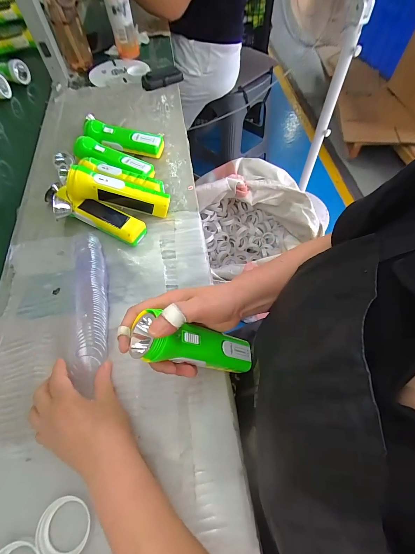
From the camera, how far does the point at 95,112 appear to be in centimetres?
55.8

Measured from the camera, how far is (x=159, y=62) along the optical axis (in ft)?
1.998

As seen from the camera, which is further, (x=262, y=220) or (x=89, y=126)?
(x=262, y=220)

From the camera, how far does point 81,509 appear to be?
27.9 cm

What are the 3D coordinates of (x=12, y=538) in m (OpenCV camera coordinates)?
(-0.198, 0.266, 0.273)

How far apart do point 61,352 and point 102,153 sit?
34.3cm

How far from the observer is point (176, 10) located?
621 millimetres

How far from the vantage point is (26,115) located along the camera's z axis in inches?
24.14

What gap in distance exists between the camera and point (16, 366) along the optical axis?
0.347 m

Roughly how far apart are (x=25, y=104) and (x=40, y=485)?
0.724 meters

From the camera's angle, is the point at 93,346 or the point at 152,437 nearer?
the point at 152,437

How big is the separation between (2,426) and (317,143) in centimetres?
113.9

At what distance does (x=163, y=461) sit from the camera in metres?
0.304

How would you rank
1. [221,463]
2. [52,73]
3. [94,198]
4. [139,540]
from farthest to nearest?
[52,73] > [94,198] > [221,463] > [139,540]

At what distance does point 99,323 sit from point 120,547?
23.0 centimetres

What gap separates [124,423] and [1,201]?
1.700 feet

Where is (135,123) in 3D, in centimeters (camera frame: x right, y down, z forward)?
(-15.3, -32.4, 56.7)

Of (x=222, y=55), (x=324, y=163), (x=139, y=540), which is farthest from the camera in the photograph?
(x=324, y=163)

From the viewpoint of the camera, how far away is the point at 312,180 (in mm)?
1357

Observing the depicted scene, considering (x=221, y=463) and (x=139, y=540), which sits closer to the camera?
(x=139, y=540)

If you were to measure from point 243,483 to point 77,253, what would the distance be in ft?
1.248

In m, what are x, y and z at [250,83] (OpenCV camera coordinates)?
(0.160, -0.718, 0.994)

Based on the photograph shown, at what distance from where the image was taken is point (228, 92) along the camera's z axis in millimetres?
974
